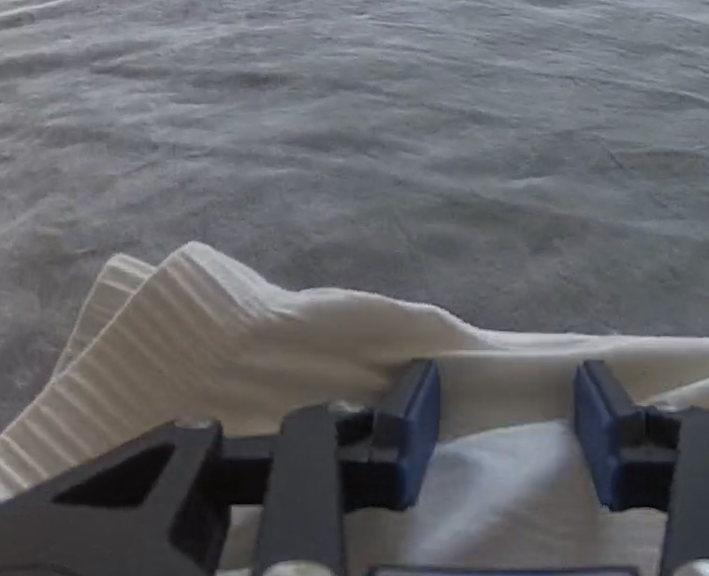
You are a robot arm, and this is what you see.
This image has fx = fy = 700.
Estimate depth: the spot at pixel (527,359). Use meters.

0.15 meters

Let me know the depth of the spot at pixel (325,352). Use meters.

0.15 meters

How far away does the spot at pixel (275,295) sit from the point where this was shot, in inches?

6 inches

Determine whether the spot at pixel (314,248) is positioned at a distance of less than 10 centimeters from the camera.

No

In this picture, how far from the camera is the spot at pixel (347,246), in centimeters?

21 centimeters

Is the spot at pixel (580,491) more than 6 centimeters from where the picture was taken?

Yes

